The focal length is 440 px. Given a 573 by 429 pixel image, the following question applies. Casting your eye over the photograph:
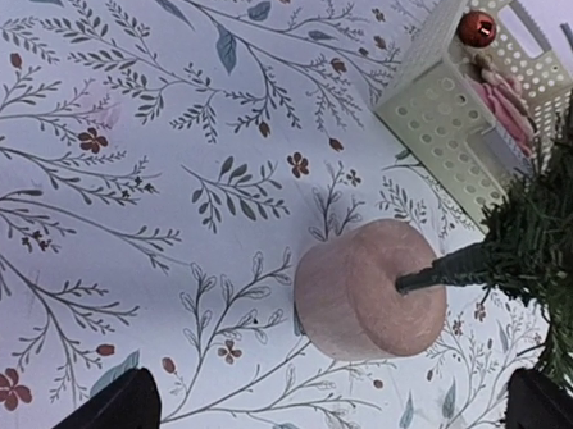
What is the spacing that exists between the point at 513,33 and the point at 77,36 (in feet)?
1.669

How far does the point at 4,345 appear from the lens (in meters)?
0.160

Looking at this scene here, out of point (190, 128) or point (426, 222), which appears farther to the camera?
point (426, 222)

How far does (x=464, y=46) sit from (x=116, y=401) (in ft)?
1.703

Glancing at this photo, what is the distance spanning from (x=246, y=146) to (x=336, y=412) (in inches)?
6.55

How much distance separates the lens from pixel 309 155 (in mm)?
285

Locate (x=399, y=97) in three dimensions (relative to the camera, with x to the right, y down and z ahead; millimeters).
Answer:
(84, -87, 311)

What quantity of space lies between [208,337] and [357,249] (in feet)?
0.287

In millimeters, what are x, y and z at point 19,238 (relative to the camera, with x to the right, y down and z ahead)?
(-123, 13, 177)

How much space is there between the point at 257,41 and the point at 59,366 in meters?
0.238

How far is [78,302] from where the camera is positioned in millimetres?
184

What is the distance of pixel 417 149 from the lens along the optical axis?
0.337 metres

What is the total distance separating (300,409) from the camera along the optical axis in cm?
22.5

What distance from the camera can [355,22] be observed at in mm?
362

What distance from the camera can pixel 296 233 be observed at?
261 millimetres

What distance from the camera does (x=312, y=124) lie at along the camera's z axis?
0.966ft

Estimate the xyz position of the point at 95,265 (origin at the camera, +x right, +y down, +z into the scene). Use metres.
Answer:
(-0.090, 0.025, 0.193)

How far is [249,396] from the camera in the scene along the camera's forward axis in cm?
21.3

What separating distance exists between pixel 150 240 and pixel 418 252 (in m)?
0.146

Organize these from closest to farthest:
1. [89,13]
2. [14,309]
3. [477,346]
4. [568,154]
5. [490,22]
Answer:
[568,154]
[14,309]
[89,13]
[477,346]
[490,22]

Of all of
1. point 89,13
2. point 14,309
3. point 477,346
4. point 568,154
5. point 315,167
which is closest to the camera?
point 568,154

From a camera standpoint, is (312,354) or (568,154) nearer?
(568,154)

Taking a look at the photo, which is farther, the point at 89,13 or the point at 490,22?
the point at 490,22
